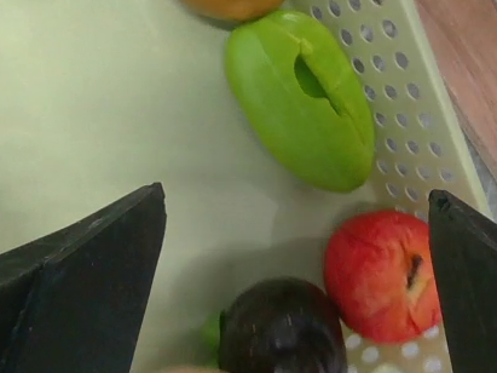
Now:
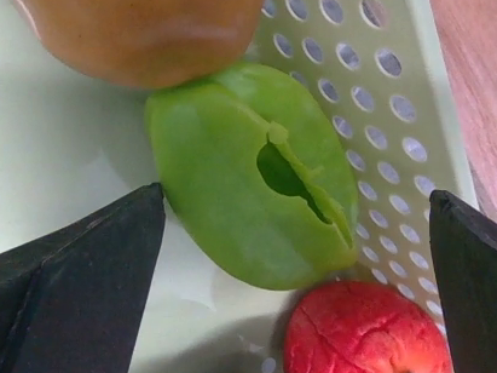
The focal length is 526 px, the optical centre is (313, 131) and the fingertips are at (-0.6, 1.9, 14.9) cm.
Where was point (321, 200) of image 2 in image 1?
[339, 102]
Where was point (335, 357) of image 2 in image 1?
[358, 243]
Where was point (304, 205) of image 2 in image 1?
[327, 104]
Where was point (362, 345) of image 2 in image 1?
[379, 231]
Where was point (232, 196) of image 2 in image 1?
[279, 99]
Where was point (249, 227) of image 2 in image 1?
[291, 123]
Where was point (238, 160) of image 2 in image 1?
[282, 68]
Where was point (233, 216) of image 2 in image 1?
[281, 114]
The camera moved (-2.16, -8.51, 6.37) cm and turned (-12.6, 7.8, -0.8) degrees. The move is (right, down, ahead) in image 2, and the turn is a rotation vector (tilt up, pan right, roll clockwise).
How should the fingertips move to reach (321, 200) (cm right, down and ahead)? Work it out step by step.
Same point in image 1: (339, 102)
Lens distortion: small
With the camera's turn undone = (339, 102) rotated by (12.6, -7.8, 0.8) degrees = (268, -18)
Disparity in y = -18 - 200 = -218 px
Pixels from centre = -18 - 131 = -149 px
Depth = (focal length * move down - pixels from centre * move ahead) / disparity = (526 * (-8.51) - (-149) * 6.37) / (-218) = (-4476.26 - (-949.13)) / (-218) = -3527.13 / (-218) = 16.2 cm
Right of the camera = (x - centre x) * depth / focal length = (321 - 313) * 16.2 / 526 = 0.2 cm
Down from the camera = (y - centre y) * depth / focal length = (200 - 131) * 16.2 / 526 = 2.1 cm
From the fingertips = (right, down, depth) - fingertips = (0.2, 2.1, 16.2) - (-0.6, 1.9, 14.9) = (0.8, 0.2, 1.3) cm
If I closed now, would that point be between the fingertips? maybe
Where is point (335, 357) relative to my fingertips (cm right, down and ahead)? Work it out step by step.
Same point in image 1: (358, 243)
Lens distortion: small
With the camera's turn undone = (358, 243) rotated by (12.6, -7.8, 0.8) degrees = (285, 126)
Disparity in y = 126 - 357 = -231 px
Pixels from centre = 126 - 131 = -5 px
Depth = (focal length * move down - pixels from centre * move ahead) / disparity = (526 * (-8.51) - (-5) * 6.37) / (-231) = (-4476.26 - (-31.85)) / (-231) = -4444.41 / (-231) = 19.2 cm
Right of the camera = (x - centre x) * depth / focal length = (335 - 313) * 19.2 / 526 = 0.8 cm
Down from the camera = (y - centre y) * depth / focal length = (357 - 131) * 19.2 / 526 = 8.2 cm
From the fingertips = (right, down, depth) - fingertips = (0.8, 8.2, 19.2) - (-0.6, 1.9, 14.9) = (1.4, 6.3, 4.3) cm
If I closed now, would that point be between the fingertips? no
